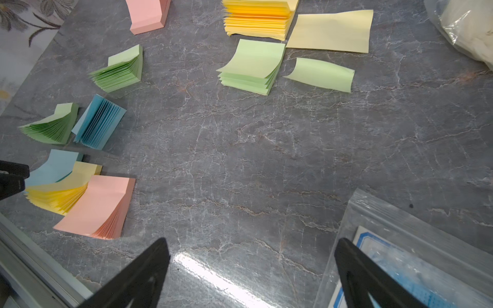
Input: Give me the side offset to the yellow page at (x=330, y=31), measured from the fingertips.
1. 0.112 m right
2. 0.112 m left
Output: 1
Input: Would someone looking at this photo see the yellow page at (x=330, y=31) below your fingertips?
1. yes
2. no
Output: 2
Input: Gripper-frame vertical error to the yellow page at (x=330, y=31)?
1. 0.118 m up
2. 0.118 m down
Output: 1
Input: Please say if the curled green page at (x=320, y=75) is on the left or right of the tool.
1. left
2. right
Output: 2
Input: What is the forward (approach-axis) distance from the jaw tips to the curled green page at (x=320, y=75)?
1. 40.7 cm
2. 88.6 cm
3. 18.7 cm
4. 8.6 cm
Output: 3
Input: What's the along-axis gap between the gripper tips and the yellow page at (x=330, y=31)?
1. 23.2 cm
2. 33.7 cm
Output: 1
